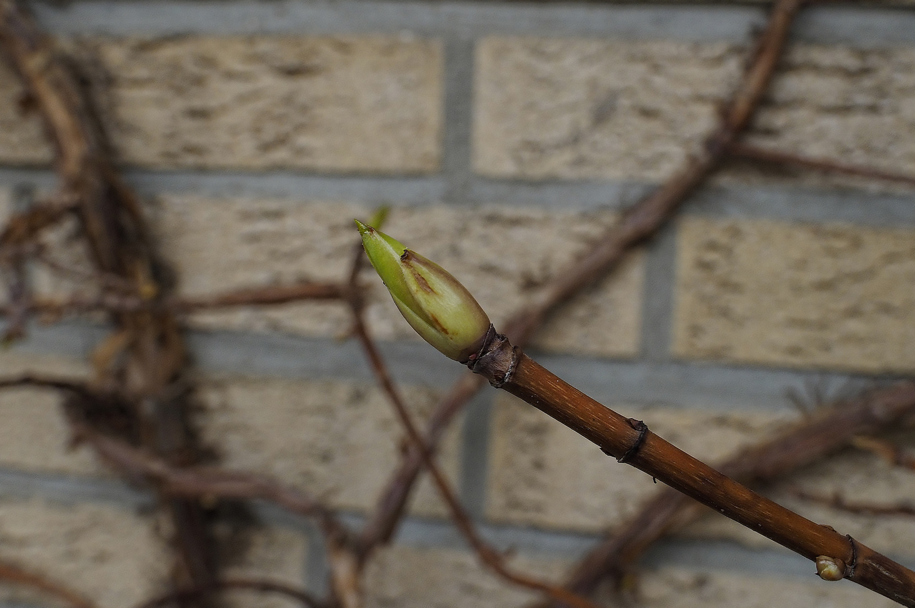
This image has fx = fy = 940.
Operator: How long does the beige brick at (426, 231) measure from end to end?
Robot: 21.2 centimetres
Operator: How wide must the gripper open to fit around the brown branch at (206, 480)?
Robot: 1.4 centimetres
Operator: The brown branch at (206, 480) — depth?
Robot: 42.5 centimetres
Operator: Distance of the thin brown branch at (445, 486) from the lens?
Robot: 38.6 centimetres
